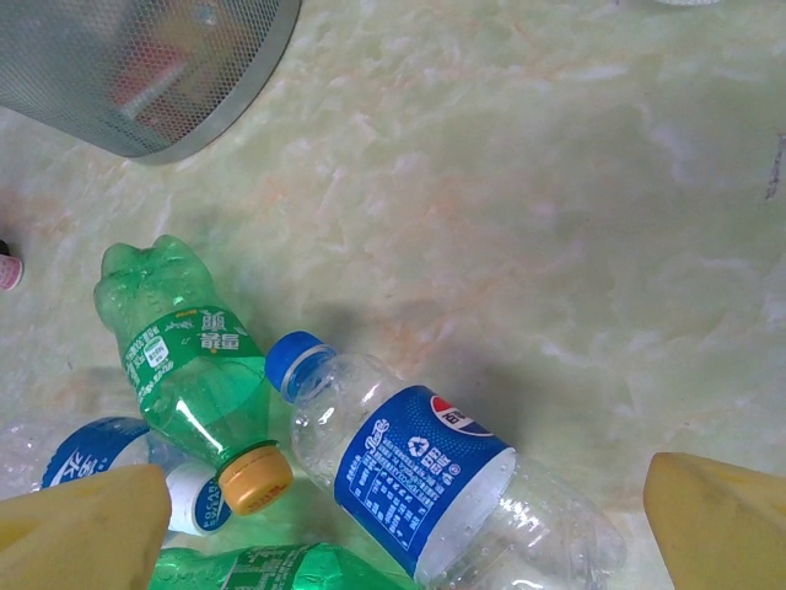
### Turn the picture a quarter turn clockwise: would the blue-capped bottle near (464, 510) be below or above the green bottle near (192, 361)?
below

### Trimming one side off the image so that the green bottle near (192, 361) is cut out, which side goes, the left or right?
left

### Treating the picture as a map oriented with south at the top, which is further south: the blue-capped bottle near (464, 510) or the green bottle near (192, 361)?
the green bottle

